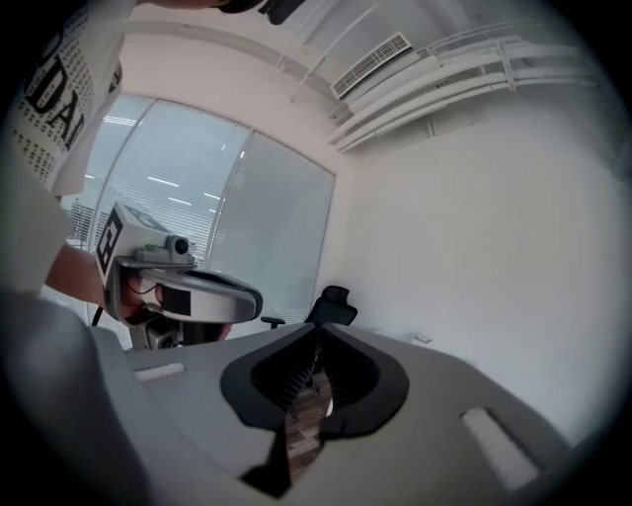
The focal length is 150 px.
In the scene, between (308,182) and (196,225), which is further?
(308,182)

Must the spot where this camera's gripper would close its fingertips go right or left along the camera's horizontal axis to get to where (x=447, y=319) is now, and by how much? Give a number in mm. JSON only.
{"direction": "right", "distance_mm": 980}

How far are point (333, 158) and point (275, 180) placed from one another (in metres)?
0.95

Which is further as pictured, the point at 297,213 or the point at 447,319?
the point at 297,213

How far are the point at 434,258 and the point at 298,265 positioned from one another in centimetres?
130.1

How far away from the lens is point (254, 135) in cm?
129.5

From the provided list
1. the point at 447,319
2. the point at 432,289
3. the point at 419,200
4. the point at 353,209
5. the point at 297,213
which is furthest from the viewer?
the point at 353,209

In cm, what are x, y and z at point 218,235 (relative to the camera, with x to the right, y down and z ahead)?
(-87.3, -12.4, 118.6)

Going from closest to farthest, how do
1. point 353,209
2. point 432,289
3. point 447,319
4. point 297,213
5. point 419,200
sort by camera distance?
point 447,319 → point 432,289 → point 419,200 → point 297,213 → point 353,209

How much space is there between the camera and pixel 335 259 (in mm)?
1904

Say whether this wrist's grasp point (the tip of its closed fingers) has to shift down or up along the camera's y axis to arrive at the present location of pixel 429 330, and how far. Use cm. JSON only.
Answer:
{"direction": "down", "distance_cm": 58.5}

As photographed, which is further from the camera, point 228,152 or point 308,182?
point 308,182

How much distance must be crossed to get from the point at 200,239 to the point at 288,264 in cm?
87.7

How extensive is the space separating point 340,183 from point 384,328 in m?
1.82

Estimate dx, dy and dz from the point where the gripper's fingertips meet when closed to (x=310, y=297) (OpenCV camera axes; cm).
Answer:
(-6.8, 51.6, 160.2)

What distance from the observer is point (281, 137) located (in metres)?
1.46

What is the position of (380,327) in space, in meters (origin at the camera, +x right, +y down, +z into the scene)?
(0.615, 0.752, 1.281)

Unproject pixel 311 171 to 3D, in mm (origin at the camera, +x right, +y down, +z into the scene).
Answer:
(-65, -948, 1687)

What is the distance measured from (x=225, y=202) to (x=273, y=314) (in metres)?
1.20

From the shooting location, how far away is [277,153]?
1.45 meters

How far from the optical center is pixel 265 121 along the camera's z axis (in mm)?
1334

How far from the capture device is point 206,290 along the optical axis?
3.90 inches

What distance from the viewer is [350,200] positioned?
2.03 m

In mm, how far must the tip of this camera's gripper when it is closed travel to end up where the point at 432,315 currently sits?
1322

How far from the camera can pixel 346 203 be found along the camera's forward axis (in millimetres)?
1996

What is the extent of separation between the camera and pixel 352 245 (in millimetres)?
1830

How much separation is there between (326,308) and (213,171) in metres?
1.75
